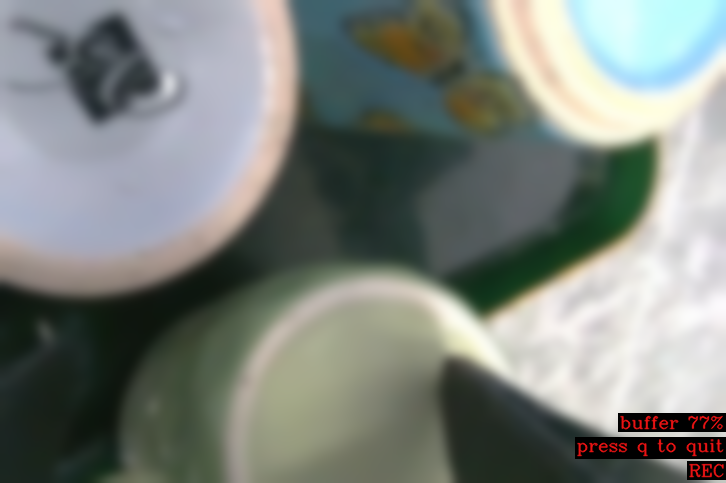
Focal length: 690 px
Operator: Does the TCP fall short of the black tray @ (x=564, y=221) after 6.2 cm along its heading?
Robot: Yes.
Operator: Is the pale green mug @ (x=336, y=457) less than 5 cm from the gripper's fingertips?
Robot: Yes.
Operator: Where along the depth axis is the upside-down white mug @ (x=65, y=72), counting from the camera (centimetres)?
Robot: Looks like 10.3 cm.
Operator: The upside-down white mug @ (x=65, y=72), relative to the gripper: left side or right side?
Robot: Hmm, left.
